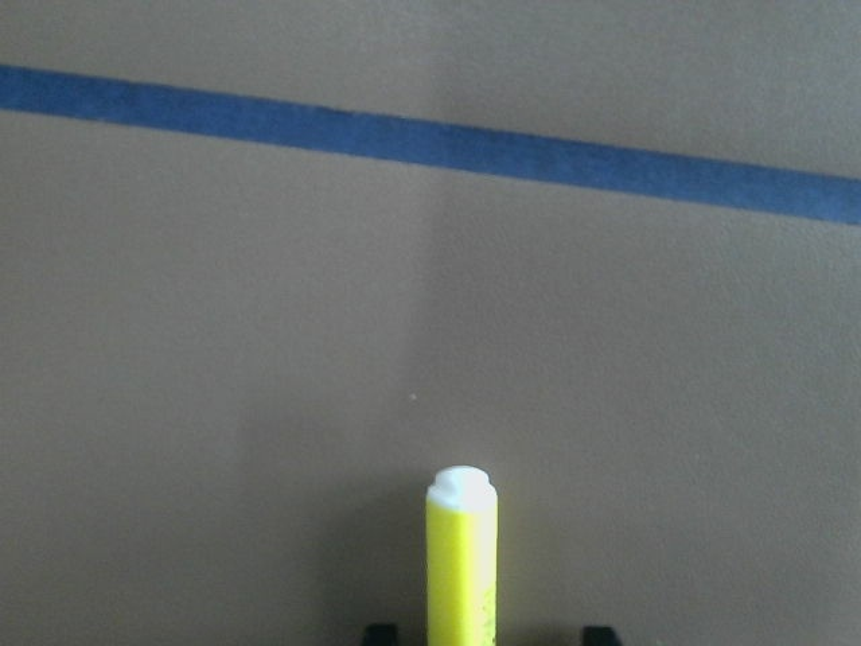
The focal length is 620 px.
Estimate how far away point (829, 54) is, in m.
0.14
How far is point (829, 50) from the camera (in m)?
0.14
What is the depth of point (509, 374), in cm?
14.9
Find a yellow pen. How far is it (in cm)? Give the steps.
Pixel: (462, 494)
Opposite edges: (427, 555), (495, 555)
Size in pixels = 495 - 427 = 68 px
True size: about 1.6 cm
Depth = focal length * true size / size in pixels = 620 * 1.6 / 68 = 14.6 cm
